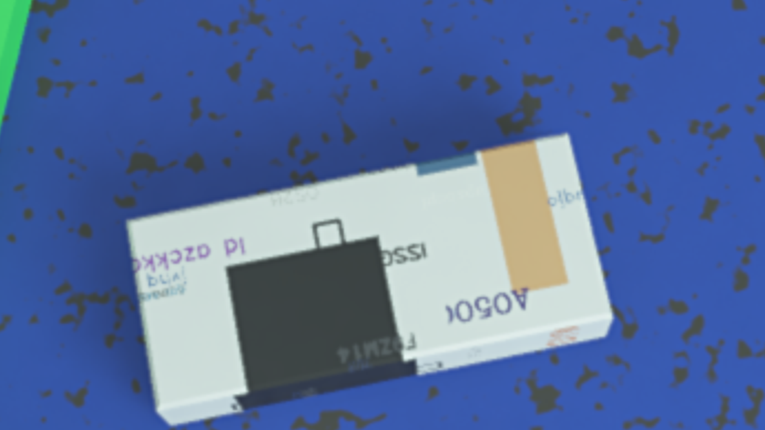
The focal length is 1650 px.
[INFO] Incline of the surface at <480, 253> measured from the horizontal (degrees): 0°
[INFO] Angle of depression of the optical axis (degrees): 73°
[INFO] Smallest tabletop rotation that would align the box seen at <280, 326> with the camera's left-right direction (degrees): 11°
